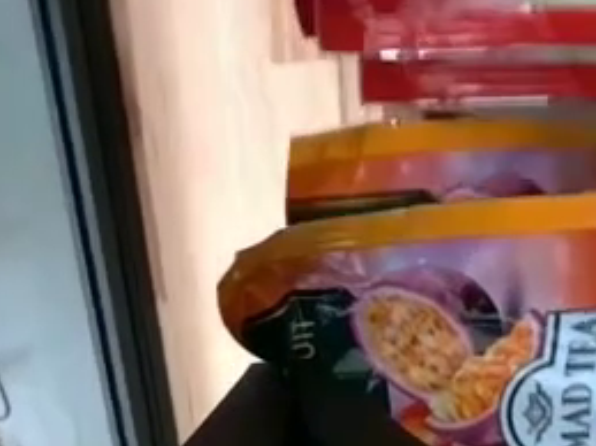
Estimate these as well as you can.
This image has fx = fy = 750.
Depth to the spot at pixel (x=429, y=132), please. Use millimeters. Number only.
116

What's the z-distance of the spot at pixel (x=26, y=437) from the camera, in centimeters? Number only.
255.2

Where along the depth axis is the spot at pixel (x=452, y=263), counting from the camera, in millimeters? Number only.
107

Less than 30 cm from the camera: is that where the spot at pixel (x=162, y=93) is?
Yes

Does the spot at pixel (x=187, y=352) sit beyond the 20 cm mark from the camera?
Yes

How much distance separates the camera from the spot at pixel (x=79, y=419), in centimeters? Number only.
224.7

